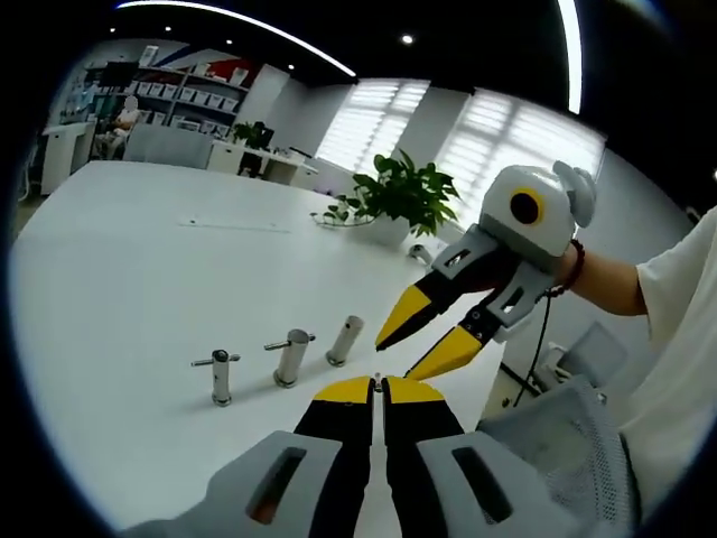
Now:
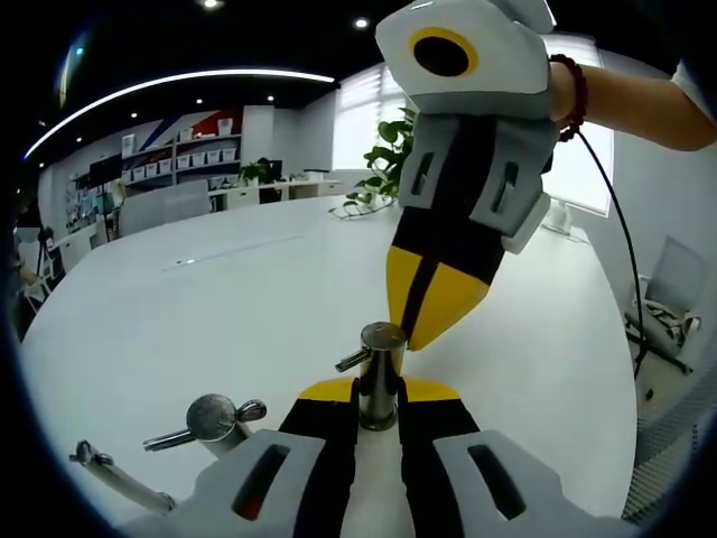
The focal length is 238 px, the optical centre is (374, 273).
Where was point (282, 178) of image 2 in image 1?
[268, 148]
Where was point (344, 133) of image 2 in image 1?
[340, 129]
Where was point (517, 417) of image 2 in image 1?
hidden
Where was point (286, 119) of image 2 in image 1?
[295, 92]
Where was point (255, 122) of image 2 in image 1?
[266, 84]
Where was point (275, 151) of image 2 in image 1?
[271, 119]
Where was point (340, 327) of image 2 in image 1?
[317, 311]
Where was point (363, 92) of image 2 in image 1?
[375, 98]
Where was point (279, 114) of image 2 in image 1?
[291, 85]
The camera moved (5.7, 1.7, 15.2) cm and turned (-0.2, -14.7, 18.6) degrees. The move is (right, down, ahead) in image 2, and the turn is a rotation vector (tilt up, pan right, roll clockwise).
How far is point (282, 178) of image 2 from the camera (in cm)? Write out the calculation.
Same point in image 1: (268, 148)
Lens distortion: too large to triangulate
Depth ≈ 330.2 cm
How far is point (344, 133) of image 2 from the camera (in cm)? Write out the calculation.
Same point in image 1: (340, 129)
Lens distortion: too large to triangulate
Depth ≈ 349.6 cm
